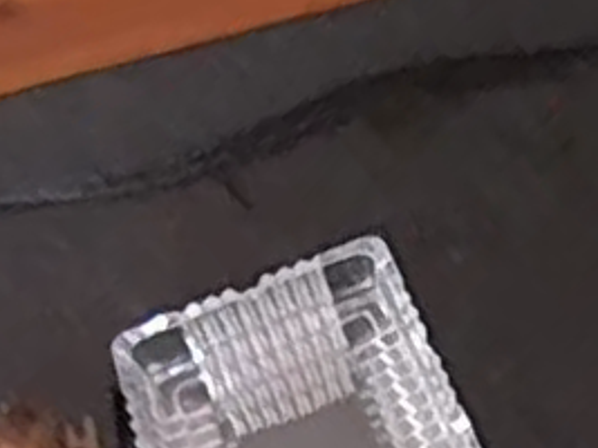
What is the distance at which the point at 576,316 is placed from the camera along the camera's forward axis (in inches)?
23.78

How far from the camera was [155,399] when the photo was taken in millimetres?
568

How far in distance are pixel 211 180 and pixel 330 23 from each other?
0.11 meters

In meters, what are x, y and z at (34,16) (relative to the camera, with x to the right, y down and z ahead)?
(-0.145, -0.115, 0.752)

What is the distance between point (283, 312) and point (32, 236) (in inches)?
6.95

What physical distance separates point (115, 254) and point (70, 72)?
11.5cm

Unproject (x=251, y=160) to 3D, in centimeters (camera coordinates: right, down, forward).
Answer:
(-2.4, -3.3, 69.6)

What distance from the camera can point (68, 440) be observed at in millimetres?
613

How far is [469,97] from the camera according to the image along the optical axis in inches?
26.82

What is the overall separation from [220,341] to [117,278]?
11.7 centimetres

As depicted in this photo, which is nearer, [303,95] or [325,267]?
[325,267]

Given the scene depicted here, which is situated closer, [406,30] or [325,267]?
[325,267]

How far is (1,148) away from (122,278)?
10.3 centimetres

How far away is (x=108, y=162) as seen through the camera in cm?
70.9

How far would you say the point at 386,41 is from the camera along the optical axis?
0.72 metres

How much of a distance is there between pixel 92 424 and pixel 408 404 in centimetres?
15.1

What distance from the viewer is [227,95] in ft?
2.35

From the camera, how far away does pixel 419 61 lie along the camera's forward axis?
702mm

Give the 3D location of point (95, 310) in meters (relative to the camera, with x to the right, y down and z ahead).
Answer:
(-0.098, 0.041, 0.670)

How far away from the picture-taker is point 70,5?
751mm
